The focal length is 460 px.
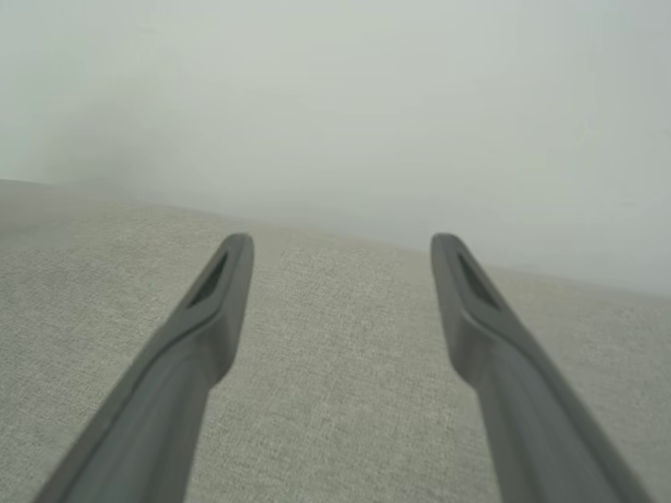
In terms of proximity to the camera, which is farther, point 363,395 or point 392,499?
point 363,395

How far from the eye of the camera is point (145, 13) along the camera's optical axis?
53.6cm

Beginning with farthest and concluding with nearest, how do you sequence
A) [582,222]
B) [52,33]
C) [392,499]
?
[52,33] → [582,222] → [392,499]

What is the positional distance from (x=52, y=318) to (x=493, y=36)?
1.498ft

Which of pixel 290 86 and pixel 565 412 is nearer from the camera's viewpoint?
pixel 565 412

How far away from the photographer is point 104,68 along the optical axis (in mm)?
597

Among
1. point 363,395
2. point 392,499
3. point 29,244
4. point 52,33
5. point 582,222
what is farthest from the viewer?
point 52,33

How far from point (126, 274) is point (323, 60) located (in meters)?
0.311

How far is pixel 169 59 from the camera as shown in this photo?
559 millimetres

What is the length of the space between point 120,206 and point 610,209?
0.533 m

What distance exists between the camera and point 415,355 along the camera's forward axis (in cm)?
29.4

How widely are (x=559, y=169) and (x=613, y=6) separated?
0.527 feet

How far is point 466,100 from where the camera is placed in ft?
1.541

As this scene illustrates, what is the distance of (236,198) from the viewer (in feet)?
2.088

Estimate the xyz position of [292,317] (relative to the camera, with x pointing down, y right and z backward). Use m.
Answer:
(0.046, -0.030, -0.323)

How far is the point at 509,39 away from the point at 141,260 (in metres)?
0.403

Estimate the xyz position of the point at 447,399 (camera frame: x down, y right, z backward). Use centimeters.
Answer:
(8.5, 6.5, -26.5)

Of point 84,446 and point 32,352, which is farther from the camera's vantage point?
point 32,352

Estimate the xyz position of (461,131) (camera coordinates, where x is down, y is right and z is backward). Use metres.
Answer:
(-0.133, 0.139, -0.488)

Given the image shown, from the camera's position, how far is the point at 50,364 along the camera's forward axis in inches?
11.15

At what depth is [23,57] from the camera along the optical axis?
2.079 feet

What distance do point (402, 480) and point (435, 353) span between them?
9.0cm

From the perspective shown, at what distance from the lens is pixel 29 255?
1.279 feet
